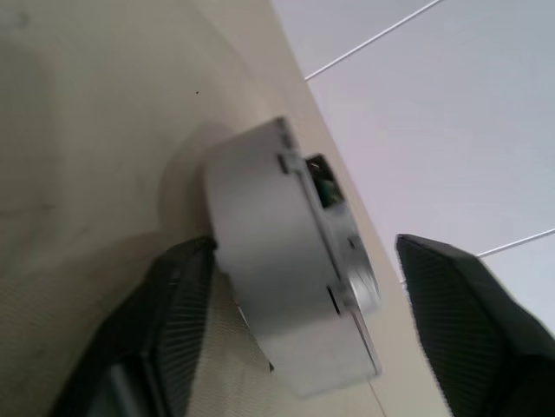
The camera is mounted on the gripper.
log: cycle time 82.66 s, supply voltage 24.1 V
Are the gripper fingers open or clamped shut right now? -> open, apart
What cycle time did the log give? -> The cycle time was 82.66 s.
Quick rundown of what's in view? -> A silvery-grey metal part with a small opening in its side, two black gripper fingers, a beige surface and a pale tiled area.
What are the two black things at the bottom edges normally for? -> gripping and holding objects
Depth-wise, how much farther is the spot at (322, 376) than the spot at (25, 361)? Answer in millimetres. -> The additional distance from the camera to the spot at (322, 376), beyond the spot at (25, 361), is 41 mm.
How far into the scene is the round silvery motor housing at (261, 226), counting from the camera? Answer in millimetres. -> The distance from the camera to the round silvery motor housing at (261, 226) is 89 mm.
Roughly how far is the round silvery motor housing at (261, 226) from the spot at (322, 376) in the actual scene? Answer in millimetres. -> The vector from the round silvery motor housing at (261, 226) to the spot at (322, 376) has a length of 53 mm.
